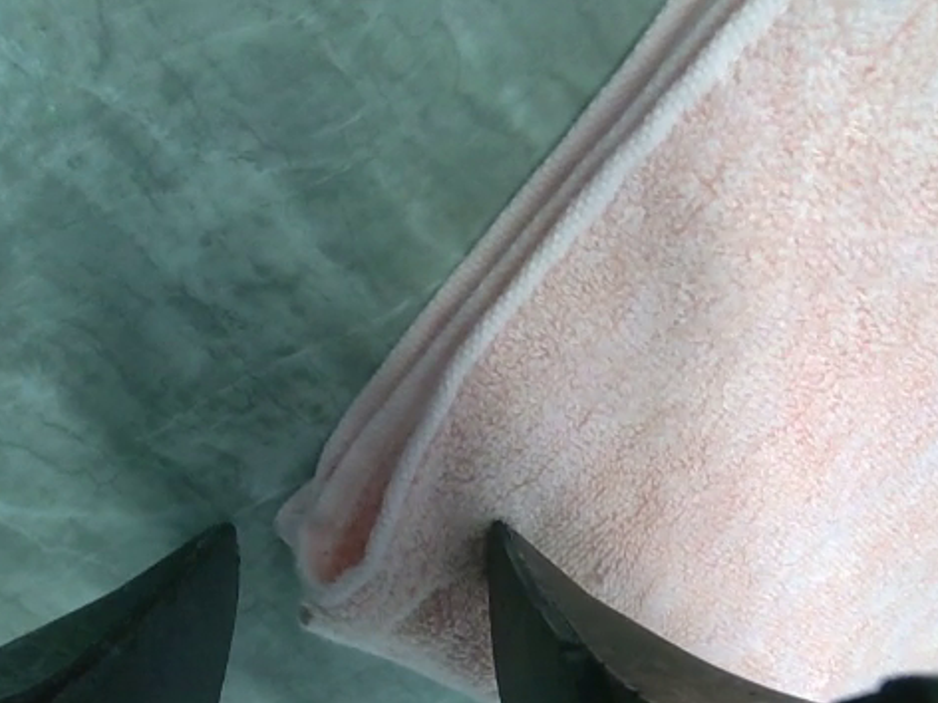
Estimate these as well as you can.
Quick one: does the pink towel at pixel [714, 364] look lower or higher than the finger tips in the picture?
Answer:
higher
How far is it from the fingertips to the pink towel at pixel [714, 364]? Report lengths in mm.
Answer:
77
